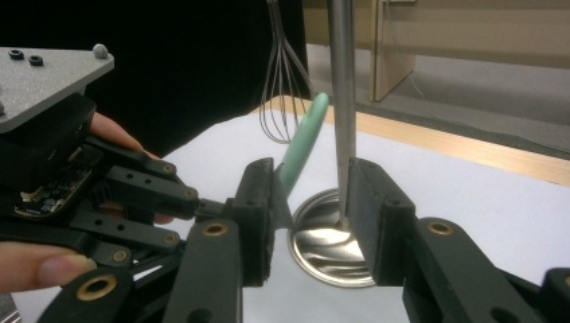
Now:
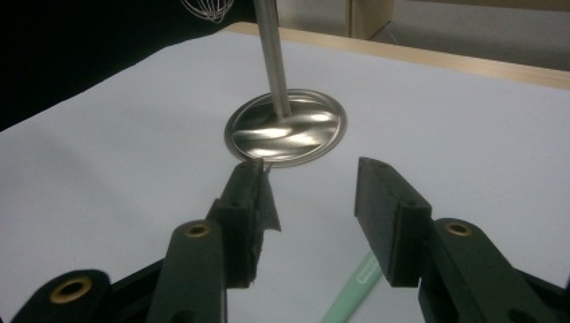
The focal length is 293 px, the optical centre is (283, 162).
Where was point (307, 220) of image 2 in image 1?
out of view
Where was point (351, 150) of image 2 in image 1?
hidden
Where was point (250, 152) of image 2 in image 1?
[315, 261]
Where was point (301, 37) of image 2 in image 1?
hidden
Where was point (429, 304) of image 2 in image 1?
on the gripper
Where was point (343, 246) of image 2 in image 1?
out of view
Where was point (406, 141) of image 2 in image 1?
hidden
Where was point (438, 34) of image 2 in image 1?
[463, 86]
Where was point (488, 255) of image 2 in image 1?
on the gripper
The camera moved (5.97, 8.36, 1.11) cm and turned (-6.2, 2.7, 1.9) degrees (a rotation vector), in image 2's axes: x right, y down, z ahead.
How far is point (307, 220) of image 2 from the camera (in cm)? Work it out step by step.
In image 1: out of view, so can't triangulate
Depth by eye ≈ 25.7 cm
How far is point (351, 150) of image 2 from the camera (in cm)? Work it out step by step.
In image 1: hidden, so can't triangulate
Depth by eye ≈ 30.9 cm
